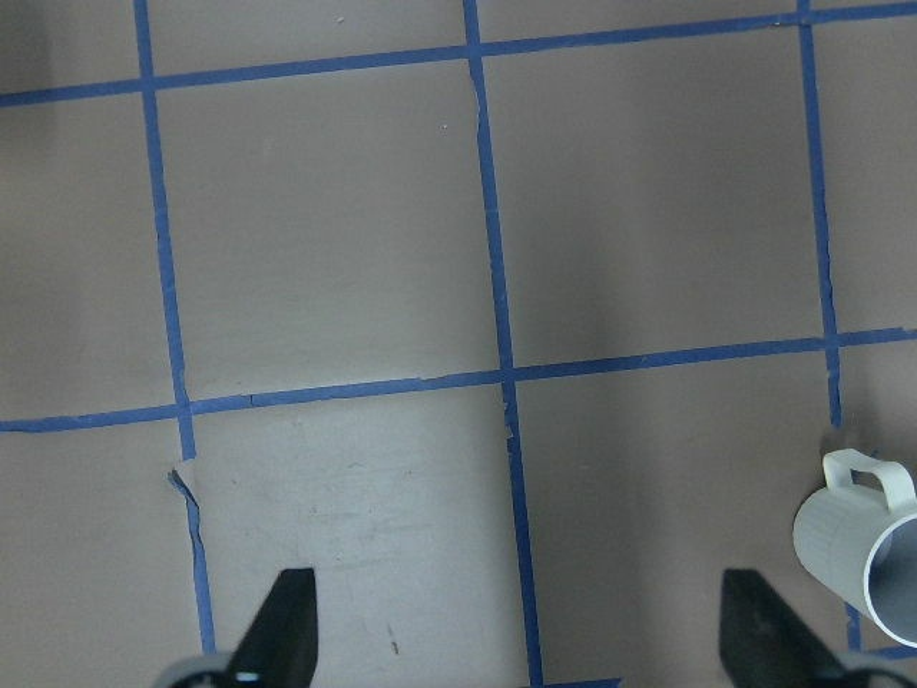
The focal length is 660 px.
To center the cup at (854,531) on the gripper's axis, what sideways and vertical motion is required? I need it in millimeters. Right by 236 mm, down by 90 mm.
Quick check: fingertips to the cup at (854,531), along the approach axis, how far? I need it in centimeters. About 25.7 cm.
